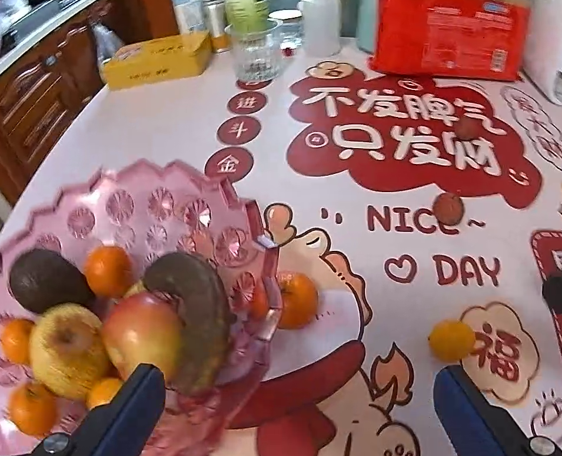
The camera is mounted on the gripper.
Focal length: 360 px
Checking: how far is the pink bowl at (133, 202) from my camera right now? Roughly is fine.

0.32 metres

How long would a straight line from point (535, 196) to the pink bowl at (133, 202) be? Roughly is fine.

0.44 metres

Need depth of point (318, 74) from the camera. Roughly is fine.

0.54 metres

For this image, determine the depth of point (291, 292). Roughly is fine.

0.26 metres

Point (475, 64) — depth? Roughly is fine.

0.50 metres

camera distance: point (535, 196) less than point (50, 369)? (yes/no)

No

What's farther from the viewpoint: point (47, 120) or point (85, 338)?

Point (47, 120)

